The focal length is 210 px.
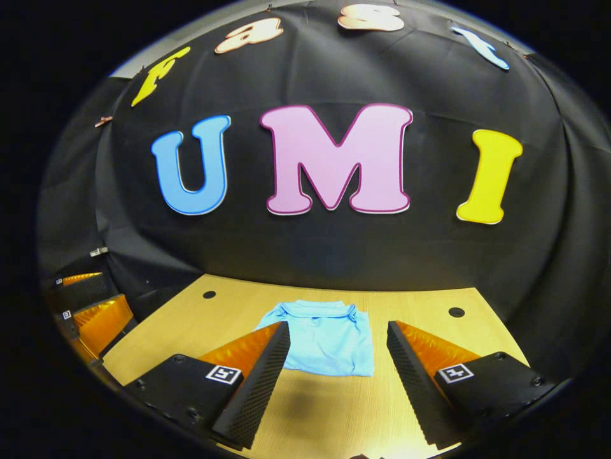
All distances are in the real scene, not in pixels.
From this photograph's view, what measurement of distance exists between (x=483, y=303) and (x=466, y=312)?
101mm

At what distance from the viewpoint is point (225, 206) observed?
22.79 inches

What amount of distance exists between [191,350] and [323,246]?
0.52m

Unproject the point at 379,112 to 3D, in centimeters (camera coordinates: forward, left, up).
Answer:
(38.3, -16.0, 31.4)

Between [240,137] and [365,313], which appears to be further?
[365,313]

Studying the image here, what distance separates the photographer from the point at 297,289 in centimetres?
71.9

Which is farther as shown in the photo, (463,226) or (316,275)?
(316,275)

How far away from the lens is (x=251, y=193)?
539 mm

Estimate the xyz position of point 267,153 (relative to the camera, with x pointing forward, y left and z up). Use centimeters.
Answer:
(48.1, 10.1, 21.7)

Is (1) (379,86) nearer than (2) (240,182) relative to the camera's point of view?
Yes

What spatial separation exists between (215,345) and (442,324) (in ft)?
2.10

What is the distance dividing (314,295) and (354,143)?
0.55 m

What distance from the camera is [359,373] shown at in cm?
32.5

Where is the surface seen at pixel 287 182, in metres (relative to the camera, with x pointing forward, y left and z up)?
(0.500, 0.046, 0.132)

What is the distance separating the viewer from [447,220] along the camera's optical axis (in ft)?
1.49

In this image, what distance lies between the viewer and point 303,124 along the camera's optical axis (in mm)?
431

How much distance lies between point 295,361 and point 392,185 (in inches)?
20.94

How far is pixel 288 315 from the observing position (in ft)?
1.86

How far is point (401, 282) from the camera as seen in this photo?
1.966ft

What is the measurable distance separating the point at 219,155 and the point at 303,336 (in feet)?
1.96

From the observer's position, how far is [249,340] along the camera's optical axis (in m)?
0.11
